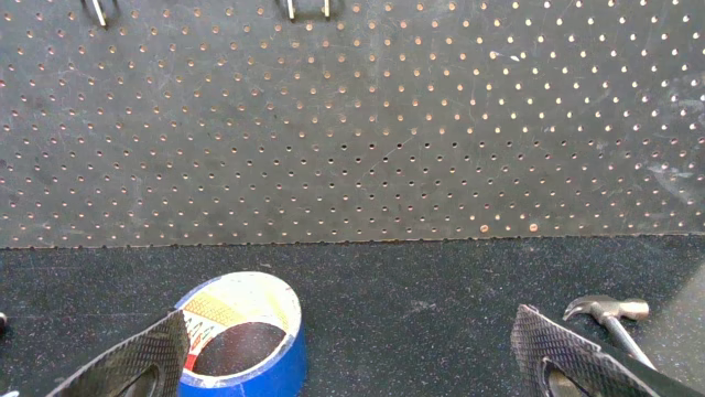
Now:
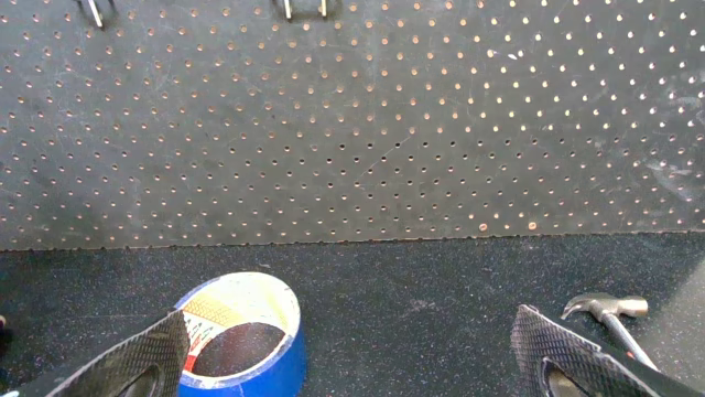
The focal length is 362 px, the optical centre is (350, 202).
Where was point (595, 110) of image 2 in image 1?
[597, 113]
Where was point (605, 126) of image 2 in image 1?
[607, 128]
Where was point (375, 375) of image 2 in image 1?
[375, 376]
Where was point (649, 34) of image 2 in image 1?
[652, 37]
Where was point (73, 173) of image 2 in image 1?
[75, 172]
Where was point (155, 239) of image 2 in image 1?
[157, 238]
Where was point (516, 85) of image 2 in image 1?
[518, 87]
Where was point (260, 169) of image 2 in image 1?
[262, 169]
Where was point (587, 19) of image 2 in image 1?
[590, 21]
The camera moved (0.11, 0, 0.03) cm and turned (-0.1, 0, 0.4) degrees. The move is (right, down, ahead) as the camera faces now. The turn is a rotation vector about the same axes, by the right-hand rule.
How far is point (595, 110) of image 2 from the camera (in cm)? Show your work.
Same point in image 1: (597, 113)
Lens distortion: small
Corrected for the turn = (597, 113) rotated by (0.1, 0, -0.4) degrees = (596, 111)
Disparity in x = 596 - 595 = 1 px, too small to triangulate
Depth by eye ≈ 32.6 cm
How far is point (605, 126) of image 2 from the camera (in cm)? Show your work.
Same point in image 1: (607, 128)
Lens distortion: small
Corrected for the turn = (607, 128) rotated by (0.1, 0, -0.4) degrees = (607, 126)
Disparity in x = 607 - 605 = 2 px, too small to triangulate
Depth by eye ≈ 33.2 cm
